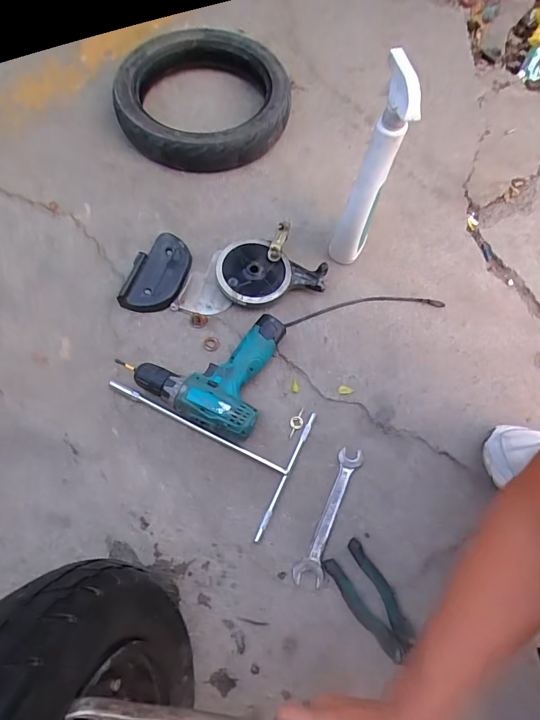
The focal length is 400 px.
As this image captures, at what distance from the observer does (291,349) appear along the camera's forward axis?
639 millimetres

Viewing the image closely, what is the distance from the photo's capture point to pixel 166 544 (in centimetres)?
52.0

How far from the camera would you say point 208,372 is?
22.76 inches

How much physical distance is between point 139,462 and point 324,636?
0.326m

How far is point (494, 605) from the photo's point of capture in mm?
343

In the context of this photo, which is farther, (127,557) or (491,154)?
(491,154)

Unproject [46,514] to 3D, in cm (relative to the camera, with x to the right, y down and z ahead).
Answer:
(-29.4, 20.3, 52.2)

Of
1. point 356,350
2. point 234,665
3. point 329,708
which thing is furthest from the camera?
point 356,350

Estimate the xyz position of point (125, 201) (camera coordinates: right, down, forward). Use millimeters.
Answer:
(-259, -284, 710)

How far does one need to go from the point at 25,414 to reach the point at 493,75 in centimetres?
141.0

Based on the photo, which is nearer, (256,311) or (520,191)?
(256,311)

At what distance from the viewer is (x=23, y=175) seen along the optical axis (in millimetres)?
705

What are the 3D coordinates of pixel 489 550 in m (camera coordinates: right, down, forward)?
(0.191, 0.166, 0.344)

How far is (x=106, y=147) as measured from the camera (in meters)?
0.732

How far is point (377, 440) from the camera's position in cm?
59.2

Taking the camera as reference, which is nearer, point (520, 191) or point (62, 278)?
point (62, 278)

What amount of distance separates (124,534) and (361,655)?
1.085 ft

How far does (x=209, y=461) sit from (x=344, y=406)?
21.8 cm

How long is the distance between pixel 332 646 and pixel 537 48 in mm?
1566

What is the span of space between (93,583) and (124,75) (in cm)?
78.3

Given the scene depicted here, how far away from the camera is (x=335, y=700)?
1.191 feet

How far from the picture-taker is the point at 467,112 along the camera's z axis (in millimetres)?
889

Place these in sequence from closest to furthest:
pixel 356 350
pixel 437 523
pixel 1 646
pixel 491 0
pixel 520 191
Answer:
pixel 1 646 < pixel 437 523 < pixel 356 350 < pixel 520 191 < pixel 491 0
